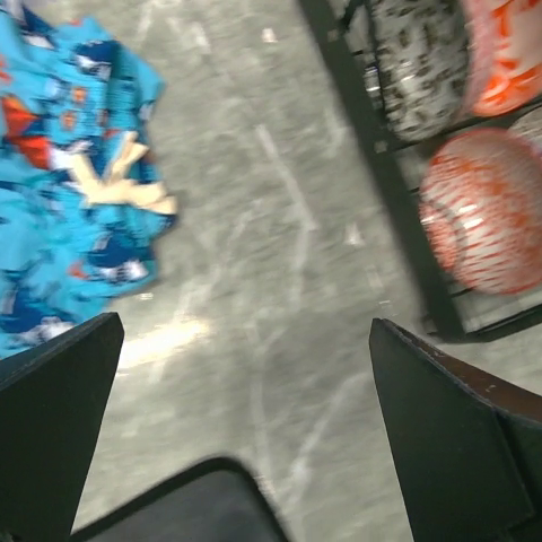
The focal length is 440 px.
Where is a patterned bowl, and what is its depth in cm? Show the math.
Position in the image: (494, 203)
Edge pixels: (465, 132), (523, 289)
Apparent size = √((523 - 465)² + (289 - 132)²) = 167 px
Real size ≈ 11.6 cm
Depth = focal length · real size / apparent size = 440 · 11.6 / 167 = 30.6 cm
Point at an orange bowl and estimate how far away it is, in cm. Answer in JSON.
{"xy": [539, 31], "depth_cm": 34.4}
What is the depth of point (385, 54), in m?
0.37
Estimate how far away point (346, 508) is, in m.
0.34
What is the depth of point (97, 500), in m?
0.32
